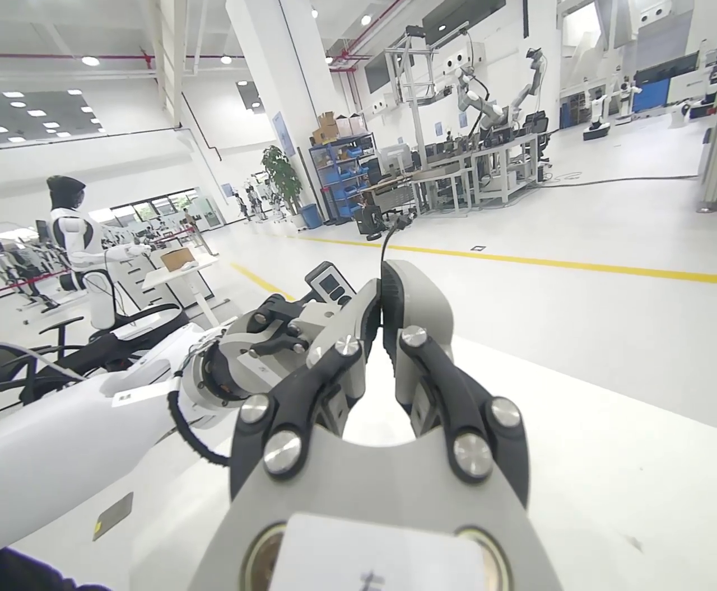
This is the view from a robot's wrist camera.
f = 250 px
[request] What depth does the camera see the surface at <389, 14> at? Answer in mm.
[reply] 6971 mm.
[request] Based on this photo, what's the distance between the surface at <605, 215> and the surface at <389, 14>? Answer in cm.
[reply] 830.8 cm.
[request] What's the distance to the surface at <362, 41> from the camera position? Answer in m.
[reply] 7.246 m.
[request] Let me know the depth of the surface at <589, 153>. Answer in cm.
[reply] 515.1 cm.
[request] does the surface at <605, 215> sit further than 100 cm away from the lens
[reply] Yes.
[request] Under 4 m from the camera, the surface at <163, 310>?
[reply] Yes.
